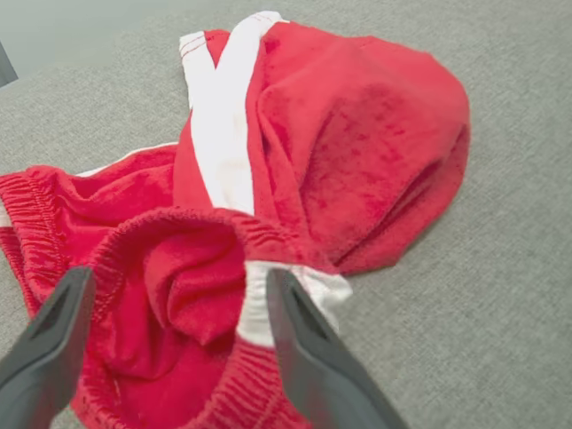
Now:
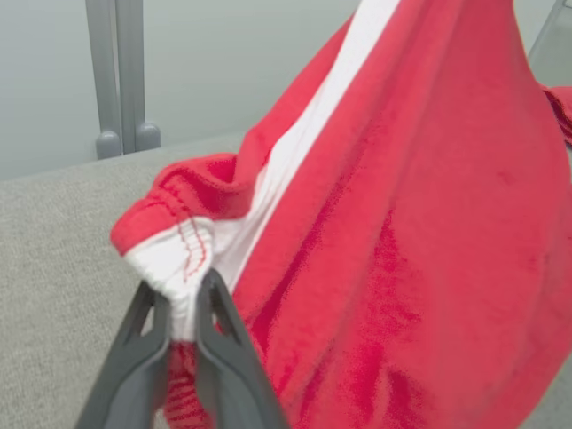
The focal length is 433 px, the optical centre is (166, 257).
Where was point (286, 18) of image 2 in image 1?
out of view
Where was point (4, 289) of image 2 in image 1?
out of view
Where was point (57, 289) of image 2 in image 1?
out of view
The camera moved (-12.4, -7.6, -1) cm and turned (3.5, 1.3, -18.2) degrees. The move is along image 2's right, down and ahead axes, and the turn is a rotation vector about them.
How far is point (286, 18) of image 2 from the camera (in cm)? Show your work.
Same point in image 1: out of view, so can't triangulate
Estimated depth ≈ 69.2 cm
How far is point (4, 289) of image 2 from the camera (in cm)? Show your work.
Same point in image 1: out of view, so can't triangulate
Estimated depth ≈ 27.7 cm
